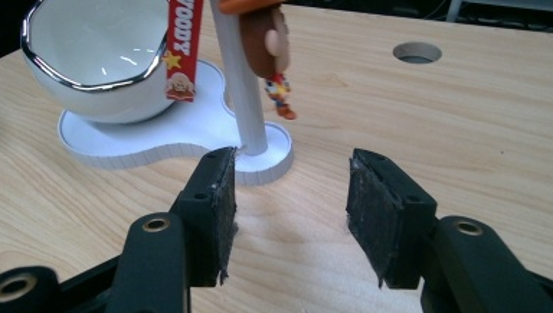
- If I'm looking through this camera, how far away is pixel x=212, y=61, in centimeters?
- It's roughly 37.8 cm from the lens.
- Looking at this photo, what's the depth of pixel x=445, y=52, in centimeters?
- Roughly 34.2 cm from the viewpoint.
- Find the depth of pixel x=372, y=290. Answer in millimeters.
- The camera is 174 mm from pixel x=372, y=290.
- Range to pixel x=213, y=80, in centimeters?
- Close to 32.5 cm.
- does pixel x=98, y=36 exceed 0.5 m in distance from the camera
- no
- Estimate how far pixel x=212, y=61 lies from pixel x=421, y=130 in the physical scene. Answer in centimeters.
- ~24.7 cm
